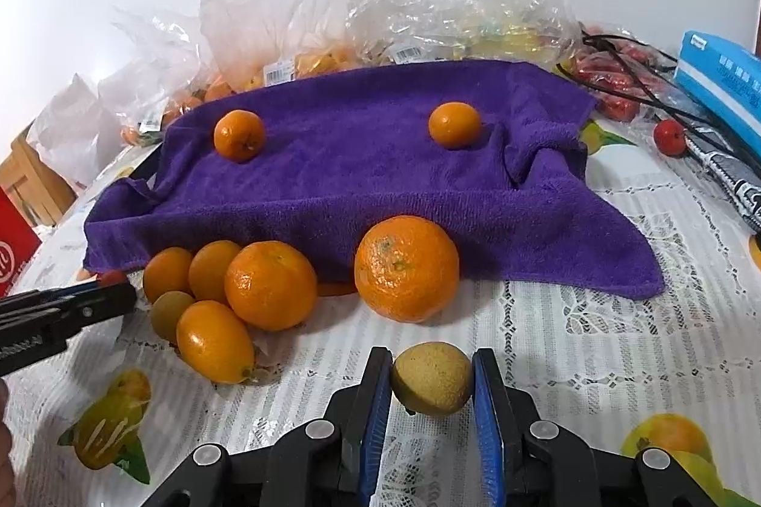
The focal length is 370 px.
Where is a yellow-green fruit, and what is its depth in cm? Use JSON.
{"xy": [432, 378], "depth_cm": 10.4}
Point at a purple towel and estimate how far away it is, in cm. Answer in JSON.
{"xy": [365, 180], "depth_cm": 22.4}
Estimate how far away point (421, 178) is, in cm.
21.7
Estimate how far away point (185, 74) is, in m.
0.291
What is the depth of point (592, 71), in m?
0.268
